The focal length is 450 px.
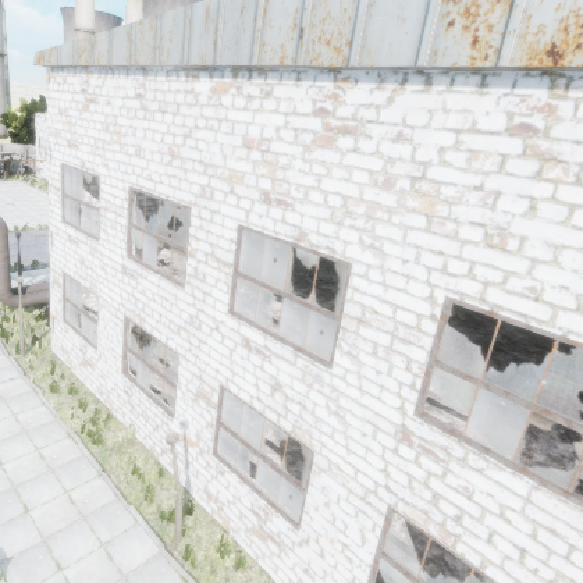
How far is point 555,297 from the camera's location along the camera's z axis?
6.08 m

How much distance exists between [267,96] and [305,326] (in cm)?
657

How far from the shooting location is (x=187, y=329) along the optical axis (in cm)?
1131

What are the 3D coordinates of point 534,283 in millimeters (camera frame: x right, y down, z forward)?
(3110, -140, 6192)

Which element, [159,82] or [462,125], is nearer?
[462,125]

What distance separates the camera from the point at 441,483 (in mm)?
7622

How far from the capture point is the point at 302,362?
9.01m

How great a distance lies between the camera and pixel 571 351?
14.2 meters

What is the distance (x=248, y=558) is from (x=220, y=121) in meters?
10.3

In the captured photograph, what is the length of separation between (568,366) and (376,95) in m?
10.0

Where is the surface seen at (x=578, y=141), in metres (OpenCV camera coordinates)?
(3.35, -1.80, 5.59)

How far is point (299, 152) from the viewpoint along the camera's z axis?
8075 millimetres

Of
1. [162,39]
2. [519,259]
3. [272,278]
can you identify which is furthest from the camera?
[272,278]

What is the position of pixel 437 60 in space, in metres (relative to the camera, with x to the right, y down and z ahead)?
(1.93, -3.12, 6.04)

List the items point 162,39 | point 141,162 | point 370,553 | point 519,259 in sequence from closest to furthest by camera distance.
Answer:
1. point 519,259
2. point 370,553
3. point 162,39
4. point 141,162

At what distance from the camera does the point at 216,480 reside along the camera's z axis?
38.2 feet

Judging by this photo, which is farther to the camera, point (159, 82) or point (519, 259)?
point (159, 82)

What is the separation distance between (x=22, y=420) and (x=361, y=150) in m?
13.4

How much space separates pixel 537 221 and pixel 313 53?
4237 mm

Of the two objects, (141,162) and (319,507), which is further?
(141,162)

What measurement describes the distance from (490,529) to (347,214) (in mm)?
5239

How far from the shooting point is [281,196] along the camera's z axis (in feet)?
28.0

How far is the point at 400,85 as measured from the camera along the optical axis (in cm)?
672
